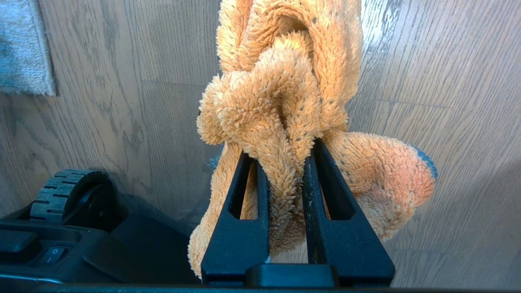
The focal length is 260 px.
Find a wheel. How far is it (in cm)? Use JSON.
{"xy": [66, 187], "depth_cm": 41.0}
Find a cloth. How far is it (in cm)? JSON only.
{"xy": [26, 66], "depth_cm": 41.7}
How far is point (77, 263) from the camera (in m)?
0.30
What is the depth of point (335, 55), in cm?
9.9
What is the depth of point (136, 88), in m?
0.43
